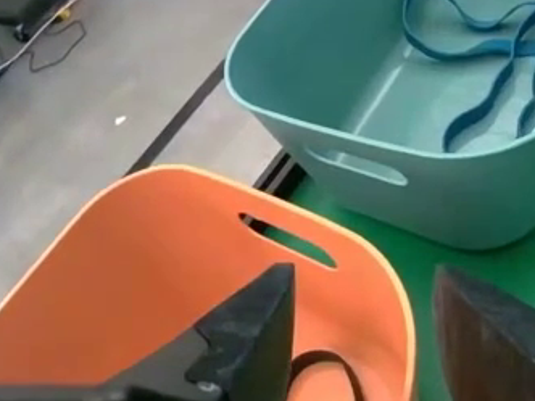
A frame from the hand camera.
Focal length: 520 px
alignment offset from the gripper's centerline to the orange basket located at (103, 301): left by 12.7 centimeters and down by 9.3 centimeters
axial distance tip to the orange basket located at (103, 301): 15.0 centimeters
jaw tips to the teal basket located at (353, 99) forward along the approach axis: 29.7 centimeters
